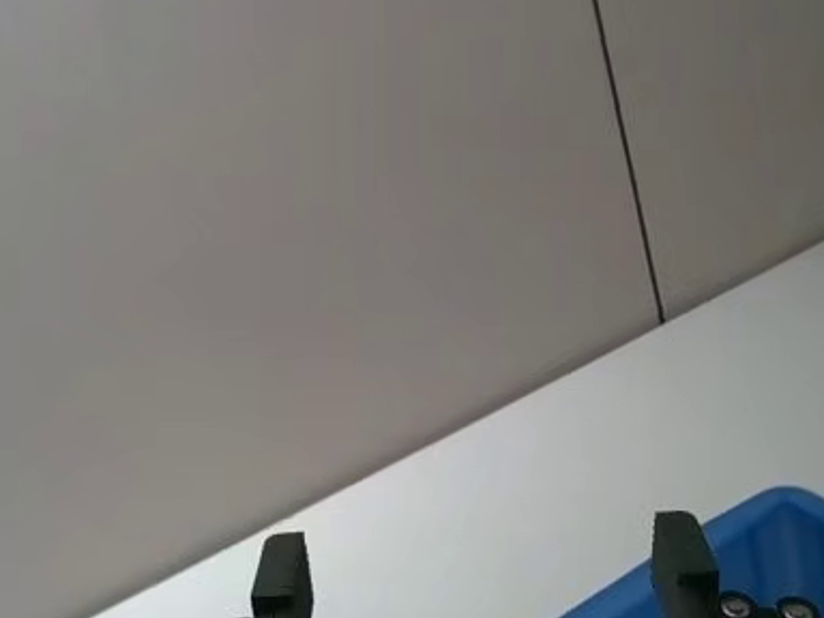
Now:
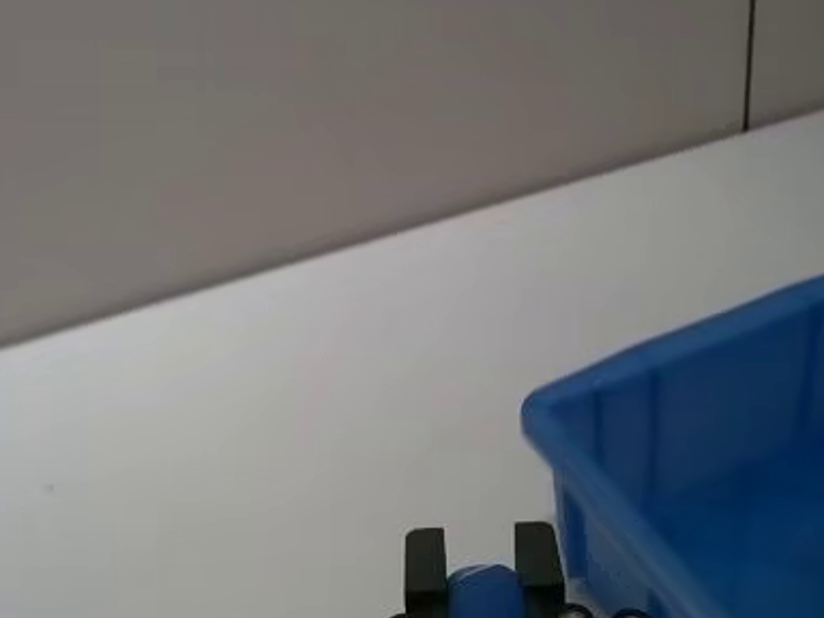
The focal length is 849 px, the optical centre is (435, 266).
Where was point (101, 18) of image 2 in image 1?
[15, 351]
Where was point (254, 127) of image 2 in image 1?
[178, 419]
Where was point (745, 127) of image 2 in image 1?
[661, 319]
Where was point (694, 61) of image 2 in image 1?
[596, 270]
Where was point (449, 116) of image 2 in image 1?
[368, 370]
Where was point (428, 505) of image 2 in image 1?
out of view
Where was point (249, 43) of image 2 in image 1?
[162, 344]
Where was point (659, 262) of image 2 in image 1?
[587, 488]
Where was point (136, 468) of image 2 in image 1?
out of view
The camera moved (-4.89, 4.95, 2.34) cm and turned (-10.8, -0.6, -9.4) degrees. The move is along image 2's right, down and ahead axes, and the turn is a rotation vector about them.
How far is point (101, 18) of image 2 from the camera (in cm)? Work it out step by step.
Same point in image 1: (15, 351)
Lens distortion: small
With the camera's turn undone = (15, 351) rotated by (10.8, 0.6, 9.4) degrees = (28, 122)
Parallax in y = 122 - 18 = 104 px
Pixels from centre = 122 - 266 = -144 px
Depth = (focal length × move down - pixels from centre × move ahead) / parallax = (849 × 4.95 - (-144) × 2.34) / 104 = (4202.55 - (-336.96)) / 104 = 4539.51 / 104 = 43.6 cm
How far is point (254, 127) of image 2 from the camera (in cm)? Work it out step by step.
Same point in image 1: (178, 419)
Lens distortion: small
With the camera's turn undone = (178, 419) rotated by (10.8, 0.6, 9.4) degrees = (182, 215)
Parallax in y = 215 - 127 = 88 px
Pixels from centre = 215 - 266 = -51 px
Depth = (focal length × move down - pixels from centre × move ahead) / parallax = (849 × 4.95 - (-51) × 2.34) / 88 = (4202.55 - (-119.34)) / 88 = 4321.89 / 88 = 49.1 cm
